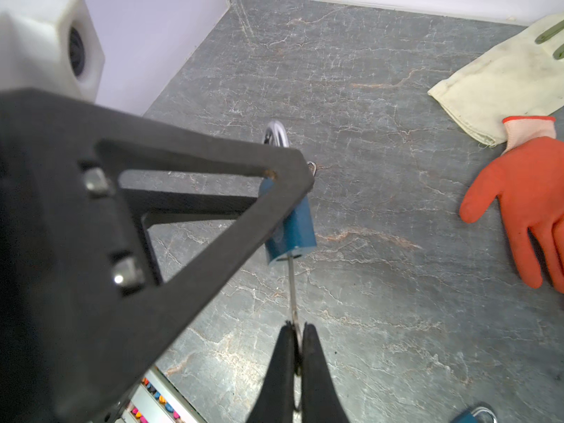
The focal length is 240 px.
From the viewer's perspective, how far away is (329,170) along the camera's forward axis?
0.368 meters

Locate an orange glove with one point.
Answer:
(539, 197)

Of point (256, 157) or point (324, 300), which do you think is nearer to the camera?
point (256, 157)

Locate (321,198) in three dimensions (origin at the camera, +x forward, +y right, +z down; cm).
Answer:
(35.6, 6.1, -1.9)

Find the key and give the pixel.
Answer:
[292, 293]

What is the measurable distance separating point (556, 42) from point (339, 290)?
18.62 inches

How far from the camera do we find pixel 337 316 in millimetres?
297

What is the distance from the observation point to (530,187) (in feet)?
0.868

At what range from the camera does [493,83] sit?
0.331m

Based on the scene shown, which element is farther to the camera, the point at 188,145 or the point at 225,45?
the point at 225,45

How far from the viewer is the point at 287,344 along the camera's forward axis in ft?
0.264

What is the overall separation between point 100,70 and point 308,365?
14.9 centimetres

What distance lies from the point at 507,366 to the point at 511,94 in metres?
0.336

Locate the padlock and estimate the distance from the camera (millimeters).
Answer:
[295,226], 90 millimeters

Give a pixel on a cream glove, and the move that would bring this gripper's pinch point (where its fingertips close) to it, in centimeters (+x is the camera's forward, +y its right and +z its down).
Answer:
(524, 73), offset (22.5, 35.2, -23.7)

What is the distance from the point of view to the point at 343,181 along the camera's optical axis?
35.6cm

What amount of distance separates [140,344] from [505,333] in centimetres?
34.6

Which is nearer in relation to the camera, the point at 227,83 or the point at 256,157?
the point at 256,157

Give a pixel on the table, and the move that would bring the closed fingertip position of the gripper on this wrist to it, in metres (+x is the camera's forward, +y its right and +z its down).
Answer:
(392, 293), offset (0.192, 0.133, 0.047)

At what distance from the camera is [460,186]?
1.004 ft

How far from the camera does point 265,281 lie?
1.106 ft

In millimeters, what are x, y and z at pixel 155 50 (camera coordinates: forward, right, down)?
(544, -285, -342)
